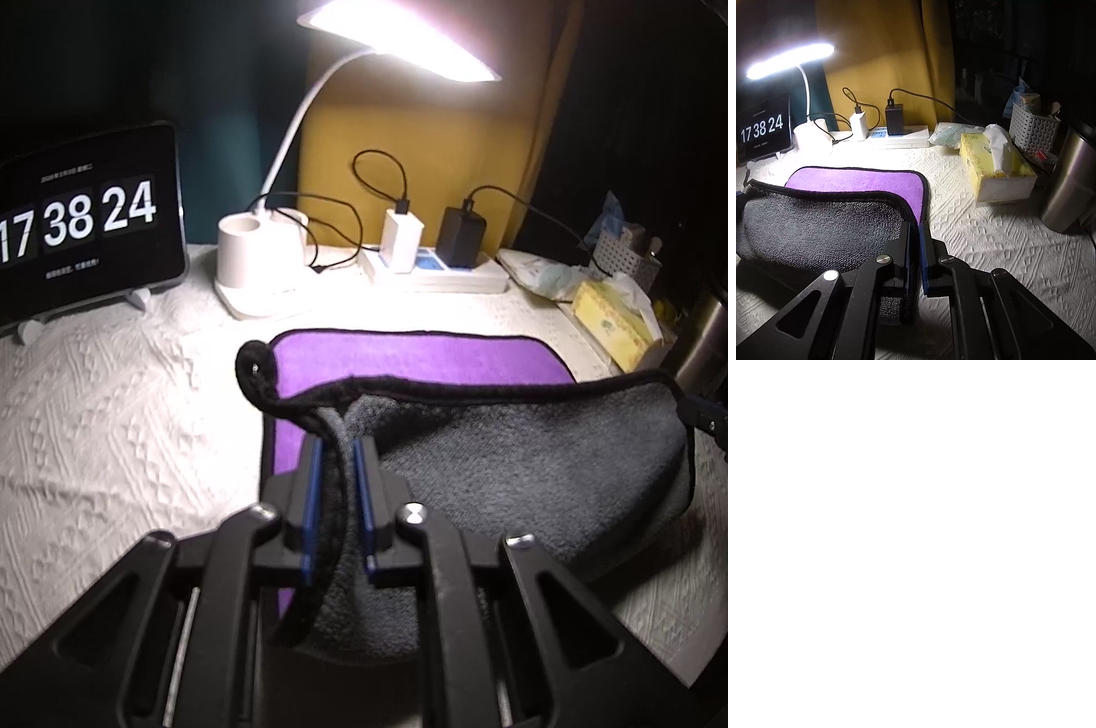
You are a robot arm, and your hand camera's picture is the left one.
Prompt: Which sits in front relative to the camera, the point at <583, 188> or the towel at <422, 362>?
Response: That's the towel at <422, 362>.

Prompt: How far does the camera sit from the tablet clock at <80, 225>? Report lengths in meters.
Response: It's 0.233 m away.

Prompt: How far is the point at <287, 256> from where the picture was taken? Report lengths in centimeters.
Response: It's 32.7 cm away.

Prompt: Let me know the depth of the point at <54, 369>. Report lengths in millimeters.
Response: Estimated at 207 mm.

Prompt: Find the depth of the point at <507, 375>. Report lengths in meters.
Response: Its depth is about 0.302 m.

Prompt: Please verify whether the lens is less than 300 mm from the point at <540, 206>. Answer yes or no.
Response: No.

